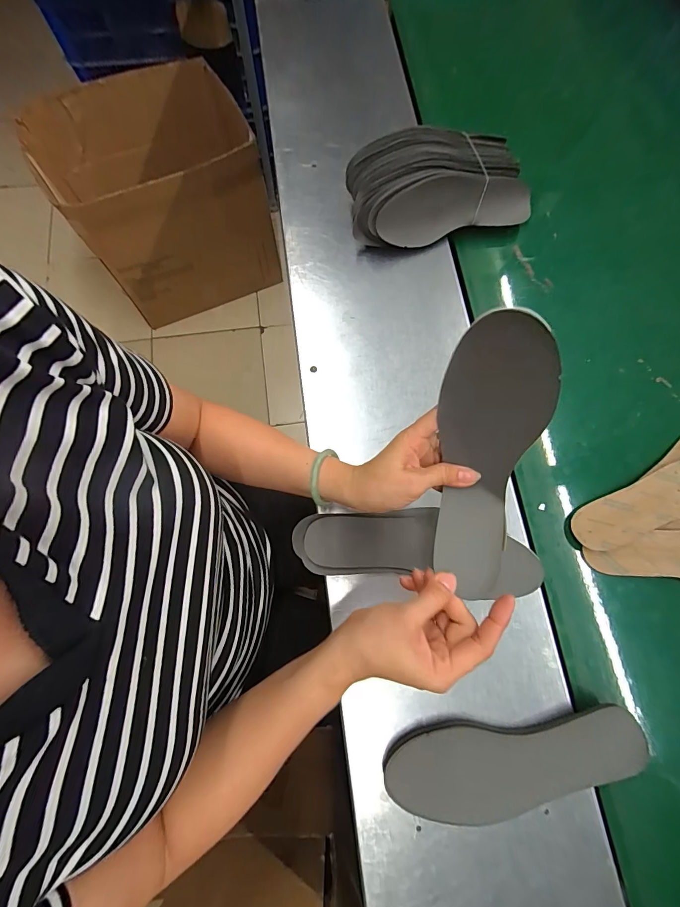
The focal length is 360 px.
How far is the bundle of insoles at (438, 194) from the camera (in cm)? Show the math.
Endpoints: (351, 205), (518, 164)
Physical size ≈ 24.8 cm
Apparent size = √((518 - 351)² + (205 - 164)²) = 172 px
Distance from the camera = focal length × physical size / apparent size = 360 × 24.8 / 172 = 51.9 cm
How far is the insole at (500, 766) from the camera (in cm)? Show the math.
Endpoints: (384, 780), (649, 756)
Physical size ≈ 26.5 cm
Apparent size = √((649 - 384)² + (780 - 756)²) = 266 px
Distance from the camera = focal length × physical size / apparent size = 360 × 26.5 / 266 = 35.9 cm
